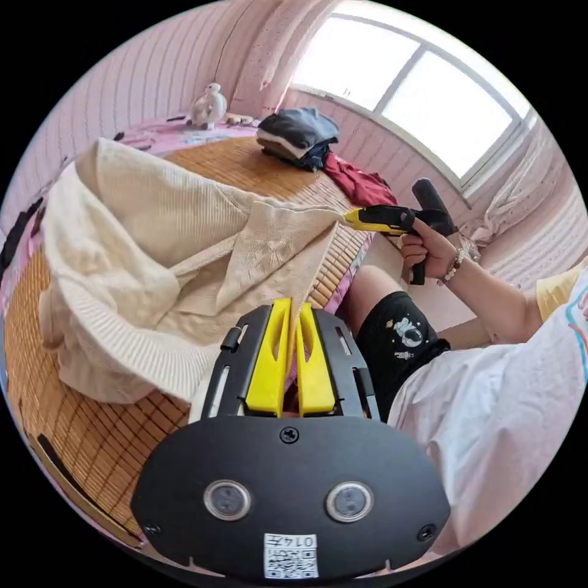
**Estimate the real-world distance between the spot at <335, 353> and the spot at <325, 290>. [cm]**
~26.1 cm

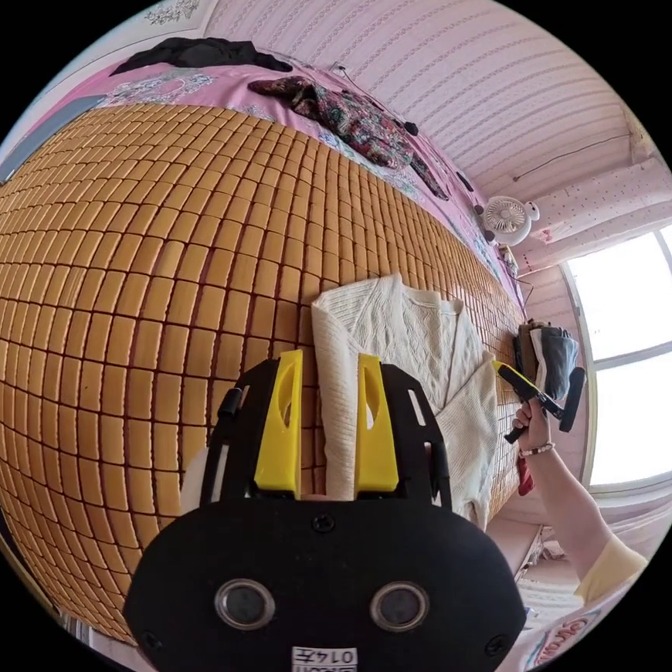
**Estimate the real-world distance between the spot at <244, 294> and the spot at <249, 429>. [cm]**
~13.2 cm

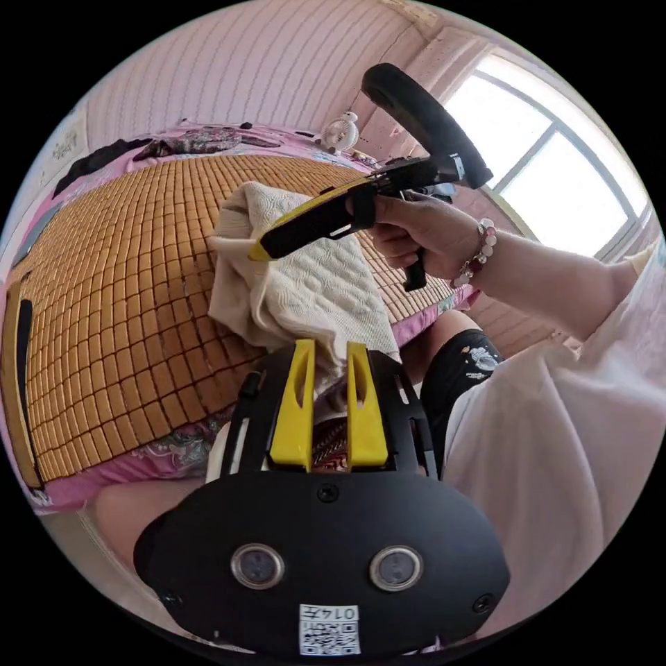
**Estimate the real-world distance between the spot at <159, 314> and the spot at <194, 455>. [cm]**
~16.4 cm

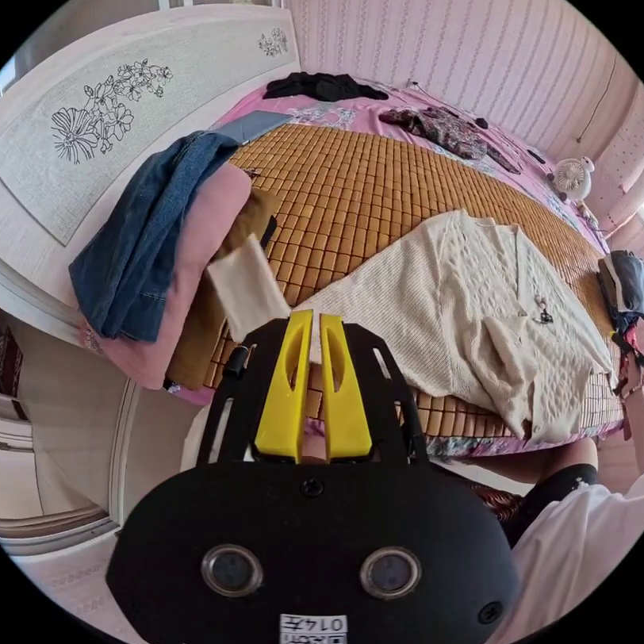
**Estimate the real-world distance between the spot at <491, 344> and the spot at <491, 427>. [cm]**
~13.5 cm

